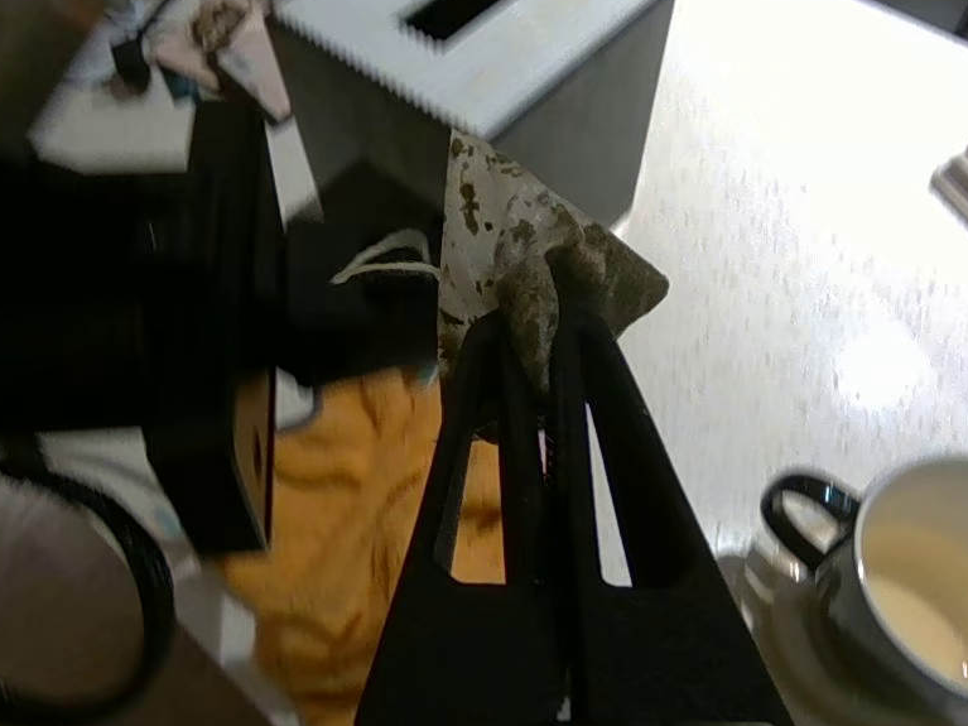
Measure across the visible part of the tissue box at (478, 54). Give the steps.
Physical size ≈ 18.7 cm
Edges: (270, 23), (657, 81)
Size in pixels = √((657 - 270)² + (81 - 23)²) = 391 px
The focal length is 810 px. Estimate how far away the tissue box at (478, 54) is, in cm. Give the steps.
Depth = focal length × physical size / size in pixels = 810 × 18.7 / 391 = 38.7 cm
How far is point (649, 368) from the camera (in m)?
0.441
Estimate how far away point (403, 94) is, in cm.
33.7
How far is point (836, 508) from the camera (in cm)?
31.4
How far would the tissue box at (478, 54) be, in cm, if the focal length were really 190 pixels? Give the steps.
Depth = focal length × physical size / size in pixels = 190 × 18.7 / 391 = 9.1 cm
